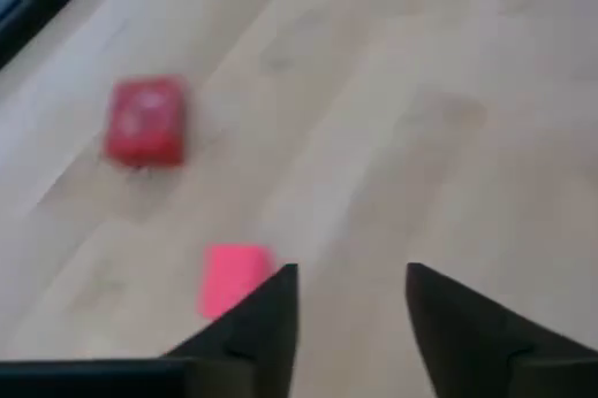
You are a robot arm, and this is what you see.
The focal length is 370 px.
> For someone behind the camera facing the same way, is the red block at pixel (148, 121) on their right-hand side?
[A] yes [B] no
[B]
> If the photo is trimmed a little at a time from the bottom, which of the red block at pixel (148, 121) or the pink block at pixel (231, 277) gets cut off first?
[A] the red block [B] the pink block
[B]
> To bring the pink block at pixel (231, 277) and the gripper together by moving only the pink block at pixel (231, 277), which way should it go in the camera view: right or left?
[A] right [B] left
[A]
